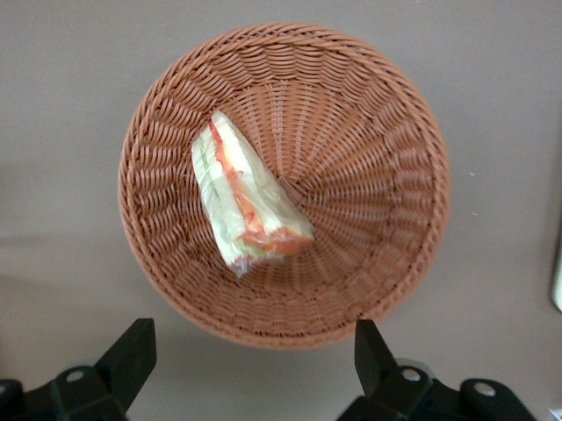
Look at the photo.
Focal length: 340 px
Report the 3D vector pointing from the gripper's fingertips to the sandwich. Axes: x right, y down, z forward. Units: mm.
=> (-16, -65, 86)
